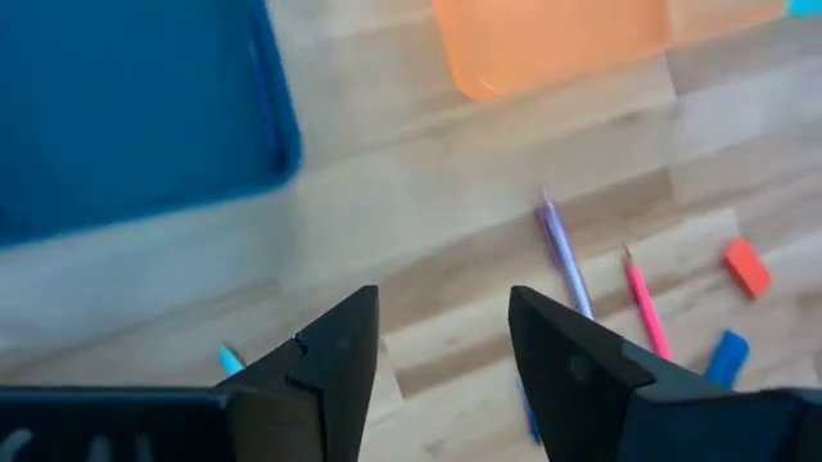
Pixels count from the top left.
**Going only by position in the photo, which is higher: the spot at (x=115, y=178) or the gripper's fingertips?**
The spot at (x=115, y=178) is higher in the photo.

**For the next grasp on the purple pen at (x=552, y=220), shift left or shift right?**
Easy: right.

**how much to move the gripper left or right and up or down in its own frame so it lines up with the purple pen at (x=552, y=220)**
It's 82 mm to the right and 30 mm down in the gripper's frame.

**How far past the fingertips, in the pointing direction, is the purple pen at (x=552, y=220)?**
168 mm ahead.

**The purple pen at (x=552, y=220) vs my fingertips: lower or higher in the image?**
The purple pen at (x=552, y=220) is higher in the image.

